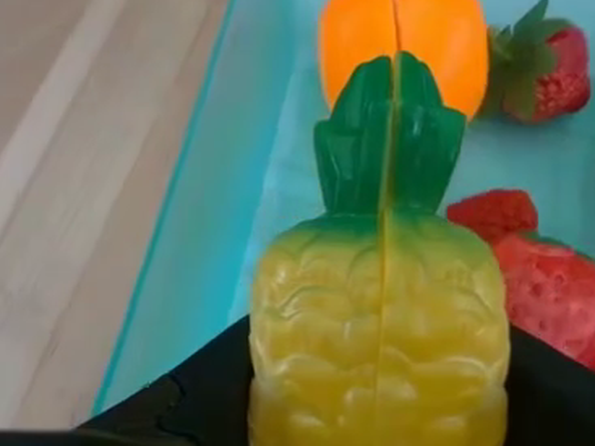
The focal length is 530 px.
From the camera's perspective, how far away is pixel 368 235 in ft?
0.25

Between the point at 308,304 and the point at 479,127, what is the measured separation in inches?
5.34

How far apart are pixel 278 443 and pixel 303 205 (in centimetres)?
10.8

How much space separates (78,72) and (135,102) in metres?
0.03

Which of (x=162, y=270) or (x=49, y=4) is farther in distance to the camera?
(x=49, y=4)

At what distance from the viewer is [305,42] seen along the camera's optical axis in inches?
7.93

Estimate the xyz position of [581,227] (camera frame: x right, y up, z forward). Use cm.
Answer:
(9.4, -0.2, 17.1)

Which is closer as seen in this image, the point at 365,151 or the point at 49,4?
the point at 365,151

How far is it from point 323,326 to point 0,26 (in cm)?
20.1

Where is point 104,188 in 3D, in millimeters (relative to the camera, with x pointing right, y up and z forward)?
(-66, 11, 180)

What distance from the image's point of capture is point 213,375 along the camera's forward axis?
0.247ft

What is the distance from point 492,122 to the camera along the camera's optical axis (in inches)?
7.30

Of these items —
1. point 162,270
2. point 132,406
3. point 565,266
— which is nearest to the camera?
point 132,406

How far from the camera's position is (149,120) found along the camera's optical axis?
191 mm

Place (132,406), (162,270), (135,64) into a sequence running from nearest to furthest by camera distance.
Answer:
1. (132,406)
2. (162,270)
3. (135,64)

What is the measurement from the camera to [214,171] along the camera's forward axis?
0.18 m

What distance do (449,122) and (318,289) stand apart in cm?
3.3

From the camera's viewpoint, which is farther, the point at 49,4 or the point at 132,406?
the point at 49,4

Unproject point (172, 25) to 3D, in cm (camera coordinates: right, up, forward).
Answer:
(-4.8, 7.7, 20.8)

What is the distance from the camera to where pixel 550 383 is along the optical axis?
0.07 meters

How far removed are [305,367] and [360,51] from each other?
0.10m

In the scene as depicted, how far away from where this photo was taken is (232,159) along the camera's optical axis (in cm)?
18.1

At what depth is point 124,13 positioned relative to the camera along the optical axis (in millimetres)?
210
